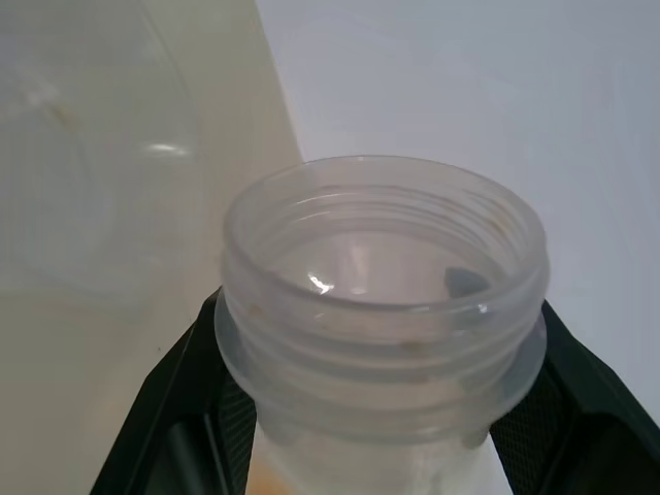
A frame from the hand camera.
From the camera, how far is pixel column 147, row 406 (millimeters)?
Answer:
60 millimeters
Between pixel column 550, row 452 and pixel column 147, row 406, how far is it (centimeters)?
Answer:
6.3 centimeters
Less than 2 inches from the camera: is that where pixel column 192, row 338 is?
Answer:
no
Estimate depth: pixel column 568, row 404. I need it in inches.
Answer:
2.4 inches
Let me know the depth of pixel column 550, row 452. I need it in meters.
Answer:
0.064 meters
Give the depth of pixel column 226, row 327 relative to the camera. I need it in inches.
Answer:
2.7 inches
